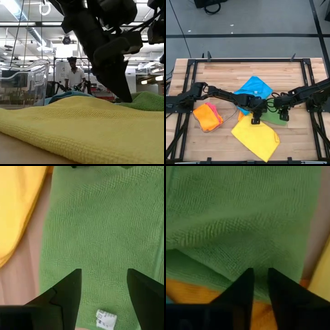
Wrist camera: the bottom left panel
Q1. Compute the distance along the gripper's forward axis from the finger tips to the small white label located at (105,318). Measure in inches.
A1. 1.3

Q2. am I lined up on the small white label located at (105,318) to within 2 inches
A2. No.

